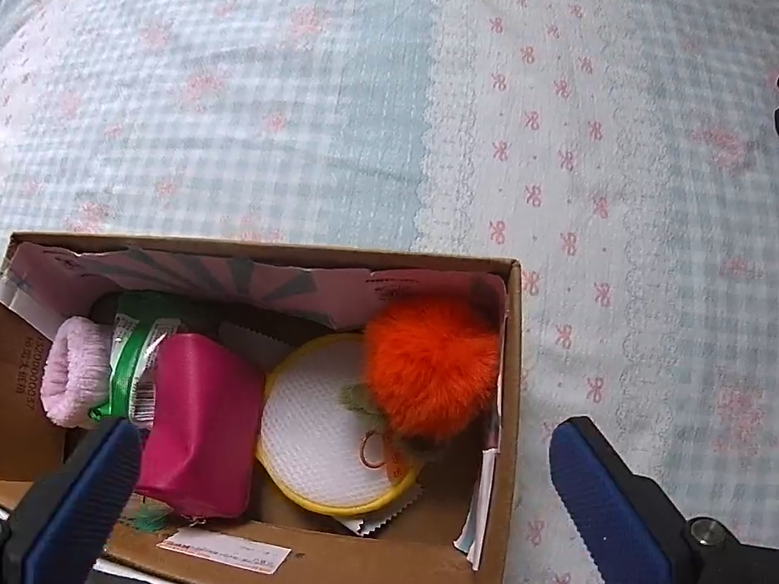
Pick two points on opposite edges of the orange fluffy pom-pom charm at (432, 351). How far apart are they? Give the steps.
Physical size ≈ 7.0 cm
Opposite edges: (432, 296), (432, 440)
Size in pixels = 440 - 296 = 144 px
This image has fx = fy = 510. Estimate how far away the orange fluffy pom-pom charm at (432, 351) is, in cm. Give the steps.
Distance from the camera = focal length · physical size / size in pixels = 510 · 7.0 / 144 = 24.8 cm
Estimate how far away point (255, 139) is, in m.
0.39
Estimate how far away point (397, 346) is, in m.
0.24
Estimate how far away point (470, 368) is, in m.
0.23
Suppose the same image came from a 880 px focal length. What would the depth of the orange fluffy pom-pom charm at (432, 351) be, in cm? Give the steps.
Distance from the camera = focal length · physical size / size in pixels = 880 · 7.0 / 144 = 42.8 cm
